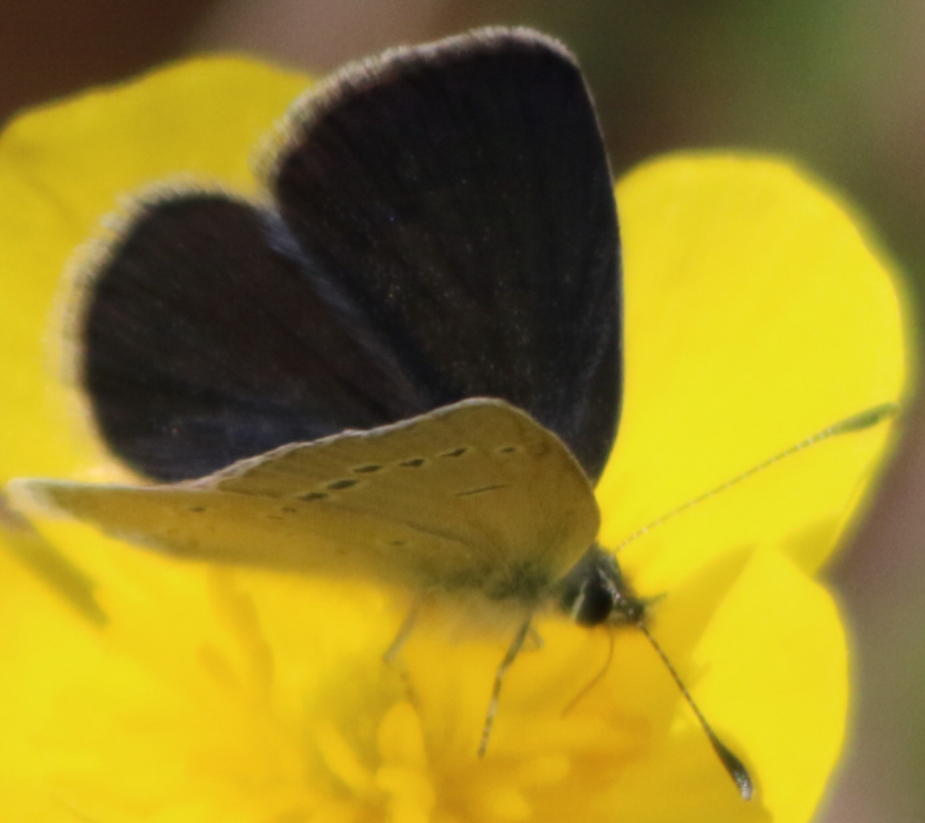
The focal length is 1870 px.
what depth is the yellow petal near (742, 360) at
3.9 cm
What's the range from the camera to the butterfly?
3.7 cm
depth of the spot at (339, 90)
3.5 cm
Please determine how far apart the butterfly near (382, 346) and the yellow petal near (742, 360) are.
0.8 cm
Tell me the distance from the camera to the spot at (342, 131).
3.5 cm
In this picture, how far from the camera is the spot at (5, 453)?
4.1 cm
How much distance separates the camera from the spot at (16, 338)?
4.0 cm
